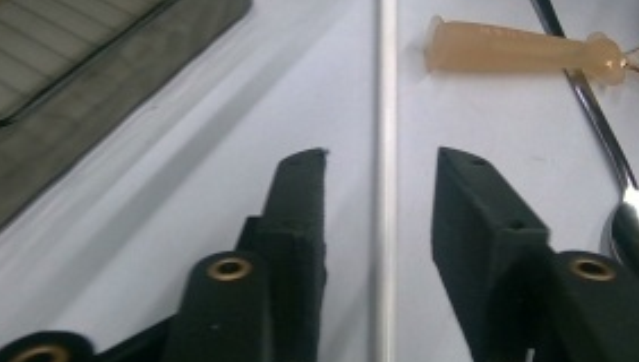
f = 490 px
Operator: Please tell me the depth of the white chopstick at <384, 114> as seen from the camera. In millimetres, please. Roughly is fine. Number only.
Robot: 177
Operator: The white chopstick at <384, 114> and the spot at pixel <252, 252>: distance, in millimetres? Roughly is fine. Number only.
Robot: 113
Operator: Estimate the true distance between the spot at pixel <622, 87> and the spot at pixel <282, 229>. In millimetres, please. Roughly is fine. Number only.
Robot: 183
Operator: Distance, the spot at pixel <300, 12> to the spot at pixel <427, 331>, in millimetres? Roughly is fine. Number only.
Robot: 136
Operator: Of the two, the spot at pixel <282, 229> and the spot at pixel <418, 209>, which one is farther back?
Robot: spot at pixel <418, 209>
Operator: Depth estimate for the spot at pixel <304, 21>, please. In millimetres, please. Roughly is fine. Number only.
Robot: 201
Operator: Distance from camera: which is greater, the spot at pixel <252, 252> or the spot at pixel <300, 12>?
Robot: spot at pixel <300, 12>
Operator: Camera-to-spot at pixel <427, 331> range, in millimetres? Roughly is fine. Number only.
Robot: 137
